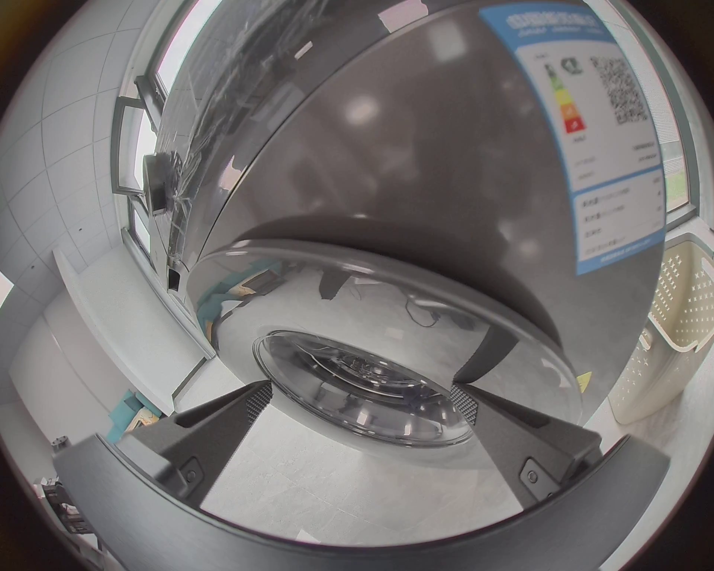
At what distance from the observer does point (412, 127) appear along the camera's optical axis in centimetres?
5.2

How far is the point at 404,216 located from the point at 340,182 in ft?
0.094

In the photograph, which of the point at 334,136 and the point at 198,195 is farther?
the point at 198,195

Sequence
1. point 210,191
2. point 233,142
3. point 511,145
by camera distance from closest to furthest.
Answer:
point 511,145 → point 233,142 → point 210,191

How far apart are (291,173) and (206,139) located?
58mm

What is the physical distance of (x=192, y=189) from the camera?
9.1 cm

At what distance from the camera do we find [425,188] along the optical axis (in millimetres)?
62

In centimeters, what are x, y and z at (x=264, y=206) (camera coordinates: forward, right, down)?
(8.8, -4.7, -3.9)

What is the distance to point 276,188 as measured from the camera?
80 millimetres

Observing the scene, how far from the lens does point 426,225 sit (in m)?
0.070

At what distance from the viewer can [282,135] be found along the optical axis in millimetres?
64

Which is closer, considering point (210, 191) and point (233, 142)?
point (233, 142)

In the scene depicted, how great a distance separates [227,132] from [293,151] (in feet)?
0.133

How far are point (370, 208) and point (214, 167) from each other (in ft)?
0.292

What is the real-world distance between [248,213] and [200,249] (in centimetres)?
7.3

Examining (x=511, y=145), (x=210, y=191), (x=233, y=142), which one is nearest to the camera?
(x=511, y=145)

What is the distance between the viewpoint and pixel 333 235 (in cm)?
8.5

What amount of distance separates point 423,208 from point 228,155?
0.316 feet

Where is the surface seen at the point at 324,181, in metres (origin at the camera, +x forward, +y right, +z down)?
(0.072, -0.014, -0.042)

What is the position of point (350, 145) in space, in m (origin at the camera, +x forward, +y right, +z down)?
(0.061, -0.003, -0.051)

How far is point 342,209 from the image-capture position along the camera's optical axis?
0.252ft

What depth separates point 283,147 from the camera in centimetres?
6.7

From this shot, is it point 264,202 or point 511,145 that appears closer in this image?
point 511,145
